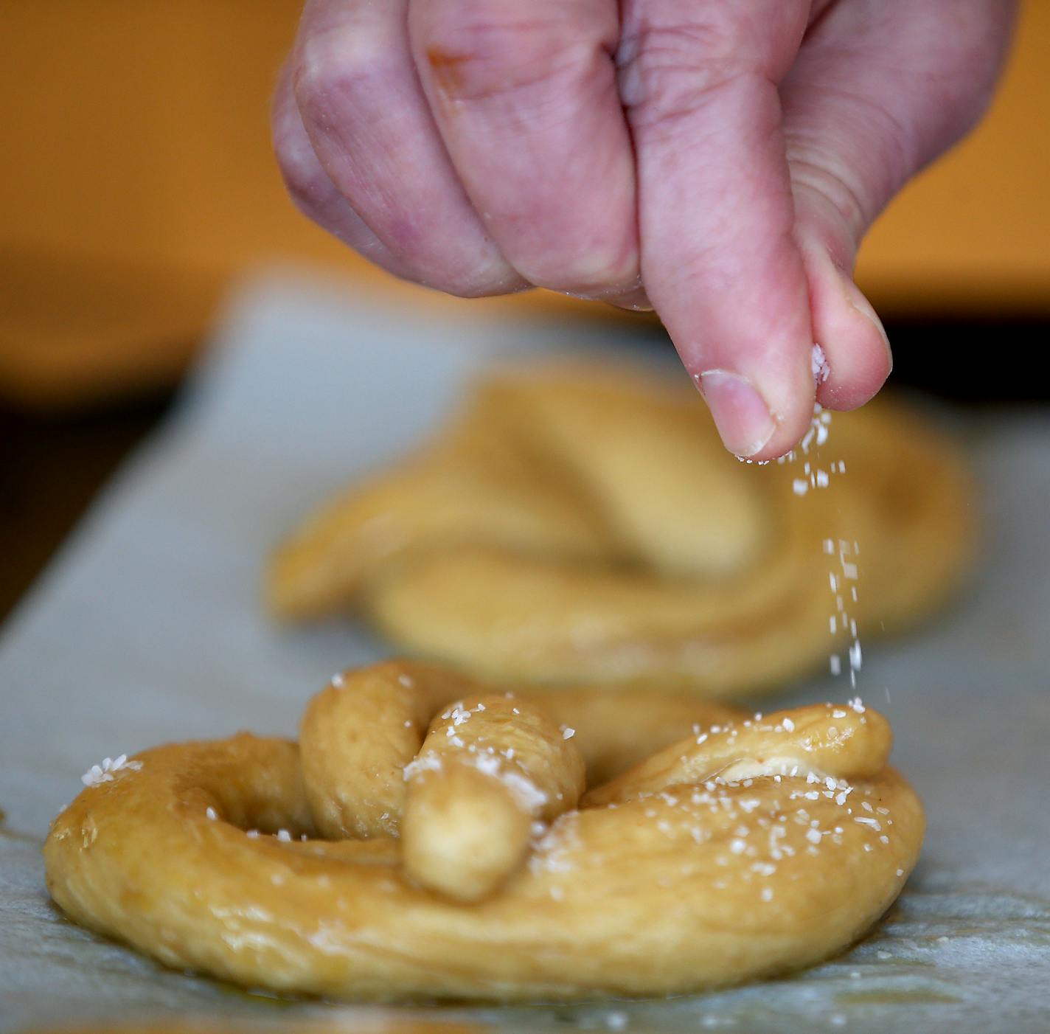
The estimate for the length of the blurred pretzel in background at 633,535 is 0.126 meters.
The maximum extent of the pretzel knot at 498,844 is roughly 0.096 meters.
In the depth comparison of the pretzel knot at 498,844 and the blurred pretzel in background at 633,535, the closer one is the pretzel knot.
